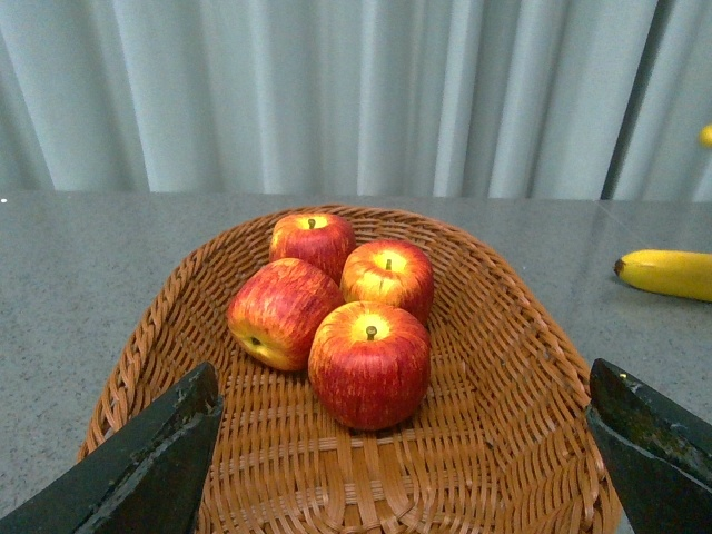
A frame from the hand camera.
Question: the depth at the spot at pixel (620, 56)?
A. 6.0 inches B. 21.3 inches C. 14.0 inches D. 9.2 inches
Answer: B.

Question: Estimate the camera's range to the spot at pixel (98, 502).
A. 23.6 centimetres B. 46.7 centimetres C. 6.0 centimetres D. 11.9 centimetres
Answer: C.

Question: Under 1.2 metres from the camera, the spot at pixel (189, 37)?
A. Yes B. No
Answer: A.

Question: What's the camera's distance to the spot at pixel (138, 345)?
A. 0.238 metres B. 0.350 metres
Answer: A.

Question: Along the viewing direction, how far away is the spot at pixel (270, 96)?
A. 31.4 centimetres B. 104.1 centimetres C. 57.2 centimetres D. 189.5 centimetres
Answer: C.

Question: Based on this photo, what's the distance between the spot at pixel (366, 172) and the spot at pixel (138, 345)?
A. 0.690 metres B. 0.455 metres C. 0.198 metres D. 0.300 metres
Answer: B.

